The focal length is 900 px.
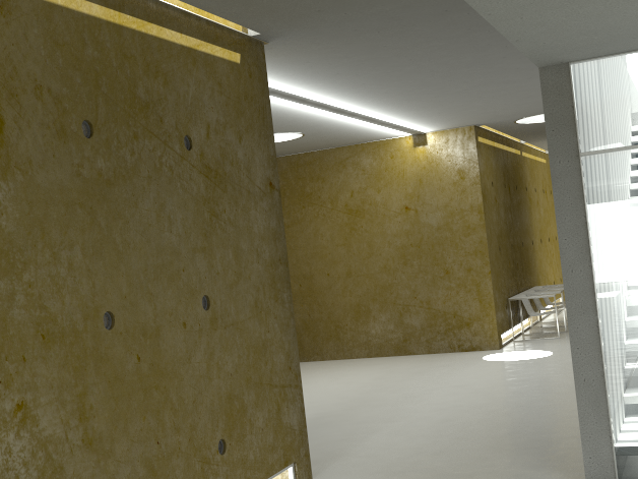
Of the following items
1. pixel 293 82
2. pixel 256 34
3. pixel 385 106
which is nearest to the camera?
pixel 256 34

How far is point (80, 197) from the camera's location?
4581 mm

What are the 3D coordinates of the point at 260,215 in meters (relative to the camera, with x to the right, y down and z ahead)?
(-0.42, -0.17, 6.43)

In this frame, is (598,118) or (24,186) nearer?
(24,186)

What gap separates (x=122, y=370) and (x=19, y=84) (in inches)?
60.6

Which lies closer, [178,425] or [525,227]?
[178,425]

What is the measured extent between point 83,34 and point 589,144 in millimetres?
3117

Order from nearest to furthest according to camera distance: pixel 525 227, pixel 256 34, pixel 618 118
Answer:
1. pixel 618 118
2. pixel 256 34
3. pixel 525 227

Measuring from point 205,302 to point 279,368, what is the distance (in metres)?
1.05

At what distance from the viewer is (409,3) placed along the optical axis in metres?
6.16

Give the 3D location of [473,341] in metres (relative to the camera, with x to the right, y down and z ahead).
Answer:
(2.28, 1.50, 13.24)

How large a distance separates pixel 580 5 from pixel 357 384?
25.0 feet

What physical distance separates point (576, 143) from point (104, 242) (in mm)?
2990

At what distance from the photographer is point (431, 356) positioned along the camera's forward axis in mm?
13225

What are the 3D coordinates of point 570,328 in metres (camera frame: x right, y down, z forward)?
(1.61, 0.57, 5.74)

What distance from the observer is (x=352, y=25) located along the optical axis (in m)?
6.60

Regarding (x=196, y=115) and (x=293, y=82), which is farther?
(x=293, y=82)

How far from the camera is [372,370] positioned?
12.4m

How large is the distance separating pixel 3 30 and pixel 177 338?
6.49 feet

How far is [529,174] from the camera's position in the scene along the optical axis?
17.2 m

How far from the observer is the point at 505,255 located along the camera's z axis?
1423 cm

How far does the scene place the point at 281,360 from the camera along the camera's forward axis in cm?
649

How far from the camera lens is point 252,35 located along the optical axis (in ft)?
21.5
